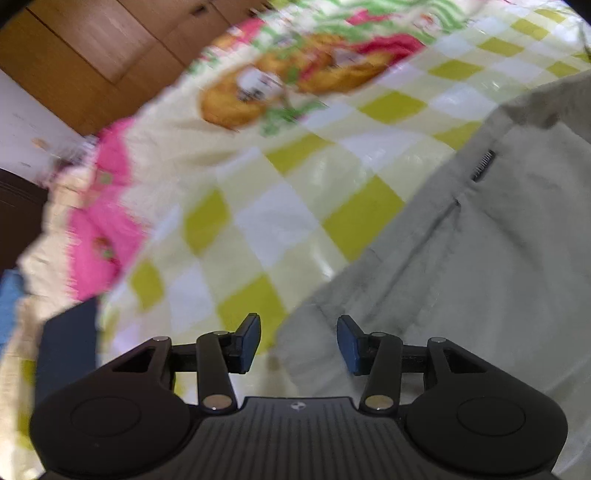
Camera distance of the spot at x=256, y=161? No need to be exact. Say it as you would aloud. two hundred fifty-one millimetres
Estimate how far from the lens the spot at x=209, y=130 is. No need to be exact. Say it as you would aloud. four hundred four millimetres
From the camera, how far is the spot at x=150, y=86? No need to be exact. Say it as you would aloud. one thousand three hundred seventy millimetres
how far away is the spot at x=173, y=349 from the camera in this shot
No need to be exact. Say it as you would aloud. eighty-nine millimetres
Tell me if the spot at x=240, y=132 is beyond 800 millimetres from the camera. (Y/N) N
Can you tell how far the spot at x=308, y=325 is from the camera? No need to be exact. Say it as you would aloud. one hundred fifty-nine millimetres
